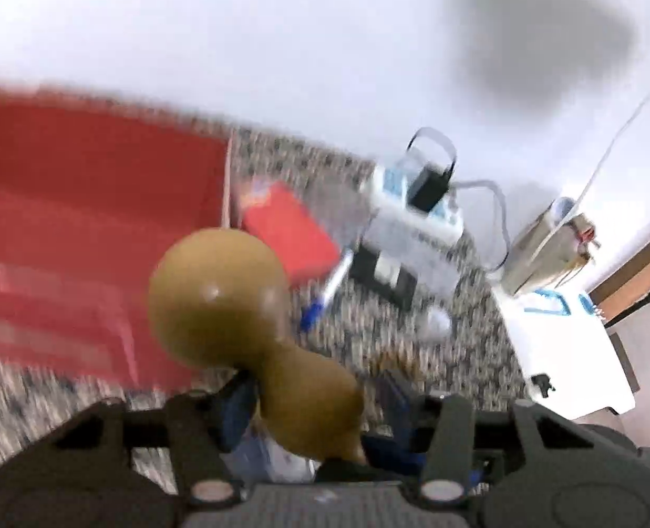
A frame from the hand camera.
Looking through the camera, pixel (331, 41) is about 50.9 cm away.
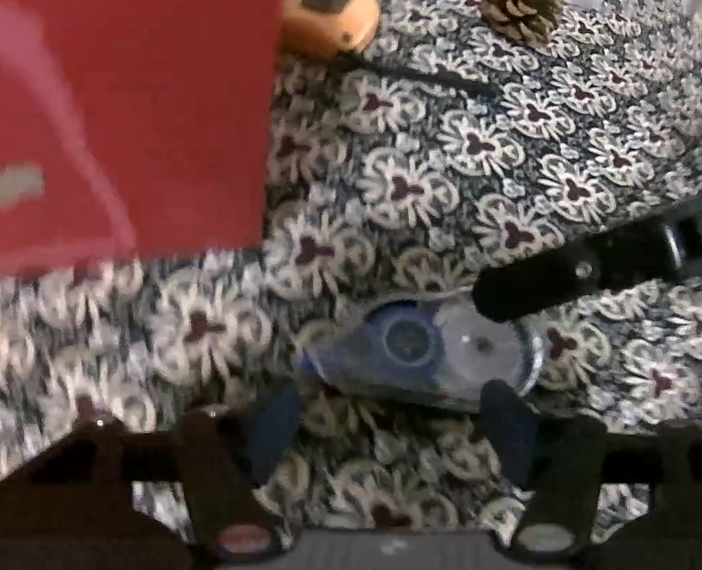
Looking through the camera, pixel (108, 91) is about 10.3 cm away.
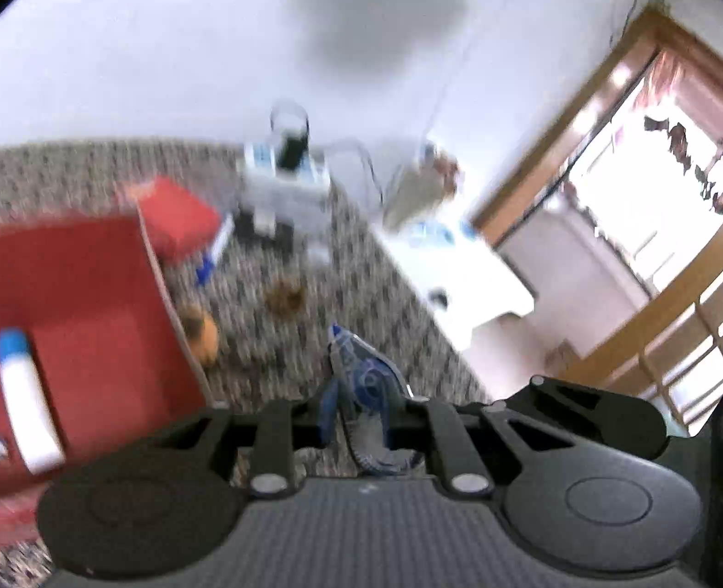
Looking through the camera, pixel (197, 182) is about 40.4 cm away.
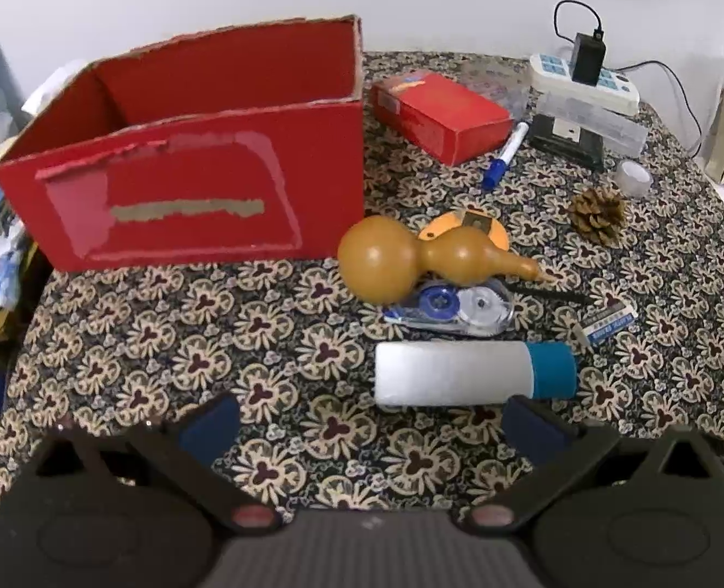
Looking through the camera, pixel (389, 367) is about 23.4 cm away.
